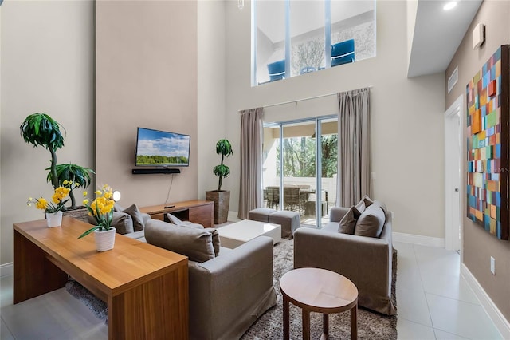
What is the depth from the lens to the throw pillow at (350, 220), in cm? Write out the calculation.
Opposite edges: (353, 206), (344, 234)
Real span across the line of sight ~ 29.9 cm
Span in the image = sqrt((353 - 344)**2 + (234 - 206)**2) = 29 px
Focal length ~ 230 px
Distance = focal length * real span / span in the image = 230 * 29.9 / 29 = 237.1 cm
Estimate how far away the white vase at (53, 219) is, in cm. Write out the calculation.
Opposite edges: (45, 219), (62, 219)
Real span across the line of sight ~ 15.1 cm
Span in the image = 62 - 45 = 17 px
Distance = focal length * real span / span in the image = 230 * 15.1 / 17 = 204.3 cm
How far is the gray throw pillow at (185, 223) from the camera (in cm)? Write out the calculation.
Opposite edges: (166, 215), (203, 228)
Real span across the line of sight ~ 35.6 cm
Span in the image = sqrt((203 - 166)**2 + (228 - 215)**2) = 39 px
Distance = focal length * real span / span in the image = 230 * 35.6 / 39 = 209.9 cm
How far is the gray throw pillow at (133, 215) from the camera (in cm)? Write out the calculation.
Opposite edges: (128, 207), (142, 230)
Real span across the line of sight ~ 33.7 cm
Span in the image = sqrt((142 - 128)**2 + (230 - 207)**2) = 27 px
Distance = focal length * real span / span in the image = 230 * 33.7 / 27 = 287.1 cm
